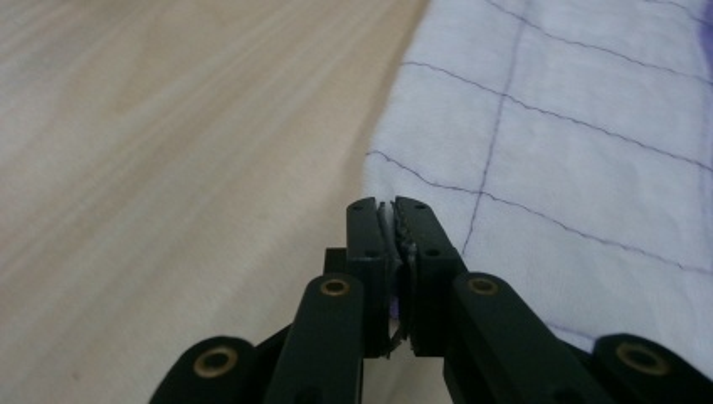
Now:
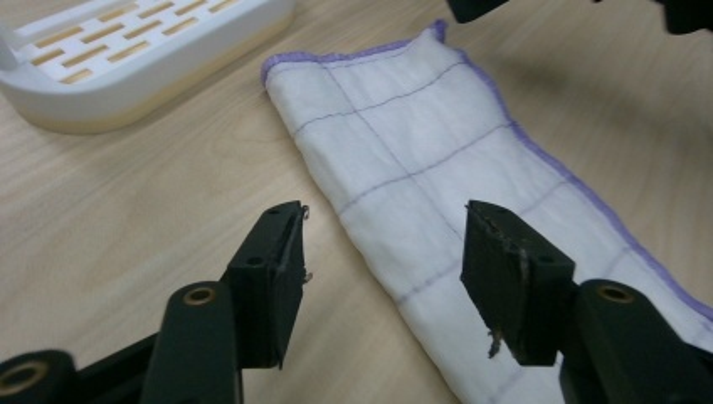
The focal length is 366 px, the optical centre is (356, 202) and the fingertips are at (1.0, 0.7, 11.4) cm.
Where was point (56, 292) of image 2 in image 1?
[92, 114]
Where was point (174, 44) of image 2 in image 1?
out of view
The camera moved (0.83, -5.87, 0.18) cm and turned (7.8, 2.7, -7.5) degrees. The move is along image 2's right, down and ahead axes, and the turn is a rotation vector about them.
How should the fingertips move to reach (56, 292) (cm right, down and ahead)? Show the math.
In image 1: (92, 114)
Lens distortion: small
Corrected for the turn = (92, 114) rotated by (-7.8, -2.7, 7.5) degrees = (84, 128)
Disparity in y = 128 - 292 = -164 px
Pixels from centre = 128 - 202 = -74 px
Depth = (focal length · move down - pixels from centre · move ahead) / disparity = (366 · (-5.87) - (-74) · 0.18) / (-164) = (-2148.42 - (-13.32)) / (-164) = -2135.1 / (-164) = 13.0 cm
Right of the camera = (x - centre x) · depth / focal length = (56 - 356) · 13.0 / 366 = -10.7 cm
Down from the camera = (y - centre y) · depth / focal length = (292 - 202) · 13.0 / 366 = 3.2 cm
Offset = (right, down, depth) - fingertips = (-10.7, 3.2, 13.0) - (1.0, 0.7, 11.4) = (-11.7, 2.5, 1.6) cm
Between the fingers? no
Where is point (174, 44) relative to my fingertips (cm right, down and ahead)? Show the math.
In image 1: out of view, so can't triangulate
Depth ≈ 17.0 cm
Right of the camera ≈ -8.6 cm
Down from the camera ≈ -7.4 cm
Offset = (right, down, depth) - fingertips = (-8.6, -7.4, 17.0) - (1.0, 0.7, 11.4) = (-9.6, -8.1, 5.6) cm
Between the fingers? no
